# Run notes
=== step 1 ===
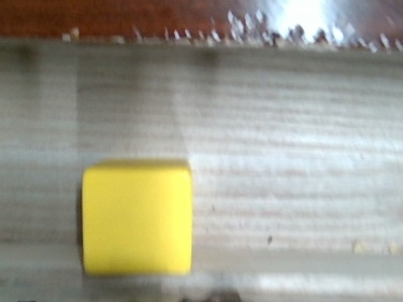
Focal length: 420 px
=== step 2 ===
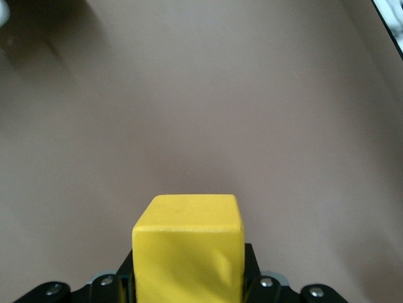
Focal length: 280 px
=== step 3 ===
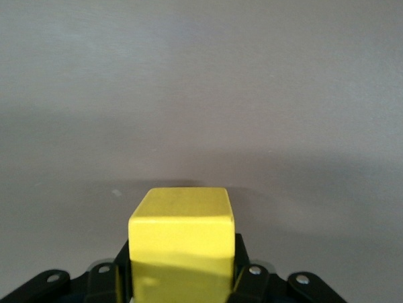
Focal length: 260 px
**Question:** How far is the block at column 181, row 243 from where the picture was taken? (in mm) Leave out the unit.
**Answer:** 123

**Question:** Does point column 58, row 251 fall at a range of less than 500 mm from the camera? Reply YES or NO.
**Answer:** YES

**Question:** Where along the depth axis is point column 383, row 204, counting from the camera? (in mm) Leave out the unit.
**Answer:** 189

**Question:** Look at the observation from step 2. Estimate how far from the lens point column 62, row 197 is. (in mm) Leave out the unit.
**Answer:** 532

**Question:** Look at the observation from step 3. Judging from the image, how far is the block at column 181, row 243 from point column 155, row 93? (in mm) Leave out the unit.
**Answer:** 106

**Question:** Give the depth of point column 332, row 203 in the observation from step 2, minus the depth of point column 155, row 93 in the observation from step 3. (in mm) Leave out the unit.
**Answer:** 318

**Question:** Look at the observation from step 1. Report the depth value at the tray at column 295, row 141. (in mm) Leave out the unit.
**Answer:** 236

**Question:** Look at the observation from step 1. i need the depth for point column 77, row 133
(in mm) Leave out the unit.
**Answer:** 230

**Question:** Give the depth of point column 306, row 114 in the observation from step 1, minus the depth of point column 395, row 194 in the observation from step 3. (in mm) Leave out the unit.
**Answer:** 48

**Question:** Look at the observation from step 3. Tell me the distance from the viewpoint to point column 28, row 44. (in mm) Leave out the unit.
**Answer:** 182

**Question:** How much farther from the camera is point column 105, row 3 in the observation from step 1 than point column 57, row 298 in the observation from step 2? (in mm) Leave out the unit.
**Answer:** 36

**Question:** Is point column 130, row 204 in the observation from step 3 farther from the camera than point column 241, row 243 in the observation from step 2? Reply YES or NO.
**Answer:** YES

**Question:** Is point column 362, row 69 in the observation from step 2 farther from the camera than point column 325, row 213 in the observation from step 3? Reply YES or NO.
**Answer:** YES

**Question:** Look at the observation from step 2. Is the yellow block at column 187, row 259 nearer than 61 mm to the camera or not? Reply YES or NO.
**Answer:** NO

